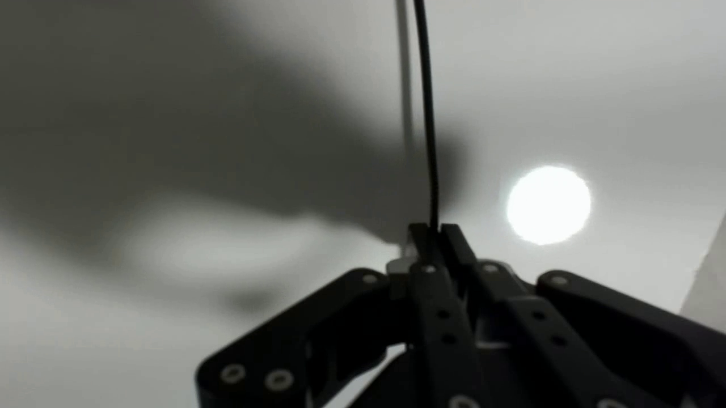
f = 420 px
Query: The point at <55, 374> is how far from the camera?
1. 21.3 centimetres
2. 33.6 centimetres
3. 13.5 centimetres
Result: 1
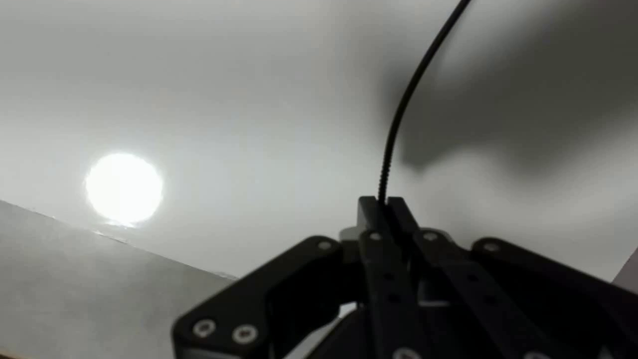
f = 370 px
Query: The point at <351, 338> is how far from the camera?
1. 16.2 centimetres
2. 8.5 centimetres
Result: 2
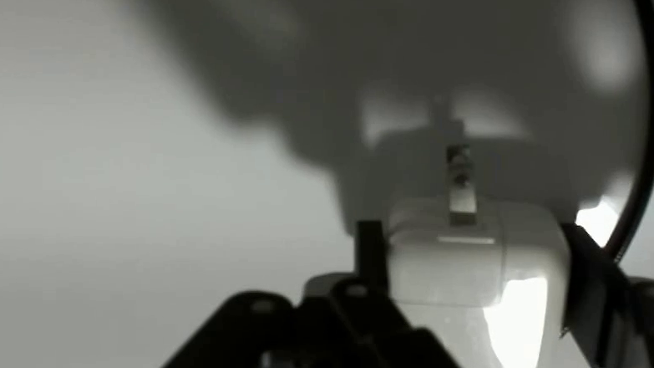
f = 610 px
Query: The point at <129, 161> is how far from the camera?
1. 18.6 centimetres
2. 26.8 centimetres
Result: 1
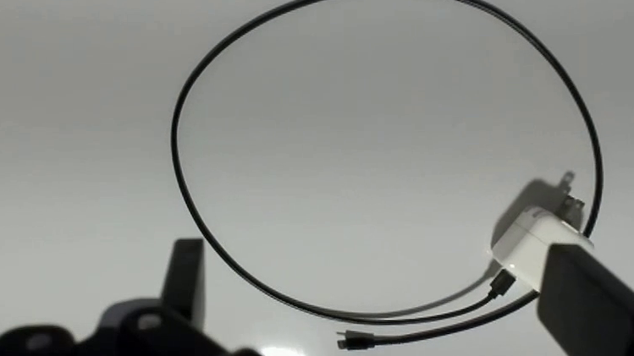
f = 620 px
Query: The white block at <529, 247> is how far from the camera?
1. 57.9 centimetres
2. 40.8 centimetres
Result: 2
